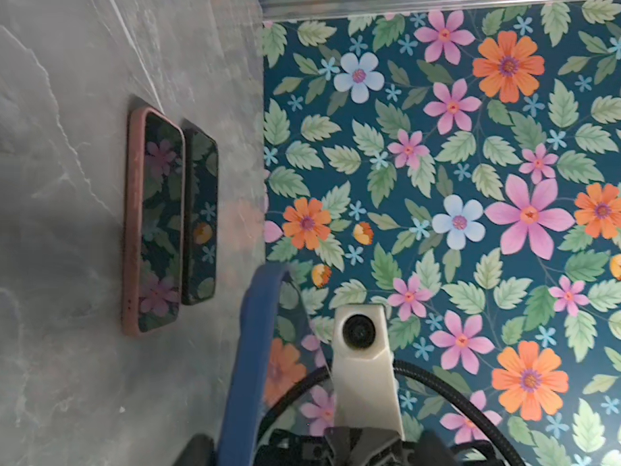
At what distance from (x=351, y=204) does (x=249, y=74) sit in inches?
10.92

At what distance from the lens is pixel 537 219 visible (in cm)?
75.9

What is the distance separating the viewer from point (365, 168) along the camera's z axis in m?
0.796

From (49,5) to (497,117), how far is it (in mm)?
710

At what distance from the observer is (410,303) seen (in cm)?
78.9

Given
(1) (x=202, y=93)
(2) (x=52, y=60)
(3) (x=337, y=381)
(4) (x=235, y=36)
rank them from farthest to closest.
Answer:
1. (4) (x=235, y=36)
2. (1) (x=202, y=93)
3. (3) (x=337, y=381)
4. (2) (x=52, y=60)

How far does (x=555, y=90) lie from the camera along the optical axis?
0.755 metres

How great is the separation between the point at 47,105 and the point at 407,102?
0.652 m

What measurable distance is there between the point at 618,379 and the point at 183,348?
710 mm

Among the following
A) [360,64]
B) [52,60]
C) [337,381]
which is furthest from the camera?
[360,64]

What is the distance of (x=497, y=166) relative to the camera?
767 mm

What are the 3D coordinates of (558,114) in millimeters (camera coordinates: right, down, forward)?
(426, -191, 754)

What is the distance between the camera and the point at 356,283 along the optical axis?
31.51 inches

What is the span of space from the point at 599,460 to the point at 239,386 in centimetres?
87.5

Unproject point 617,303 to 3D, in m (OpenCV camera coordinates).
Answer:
(0.506, 0.107, 0.743)

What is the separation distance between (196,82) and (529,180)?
583 millimetres

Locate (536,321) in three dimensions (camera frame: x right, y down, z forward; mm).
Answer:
(380, 137, 761)

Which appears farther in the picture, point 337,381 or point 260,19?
point 260,19

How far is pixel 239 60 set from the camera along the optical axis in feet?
1.972

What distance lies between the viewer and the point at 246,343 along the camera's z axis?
9.4cm

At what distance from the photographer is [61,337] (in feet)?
0.812

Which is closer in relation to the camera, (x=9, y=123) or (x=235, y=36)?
(x=9, y=123)

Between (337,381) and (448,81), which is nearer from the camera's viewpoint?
(337,381)
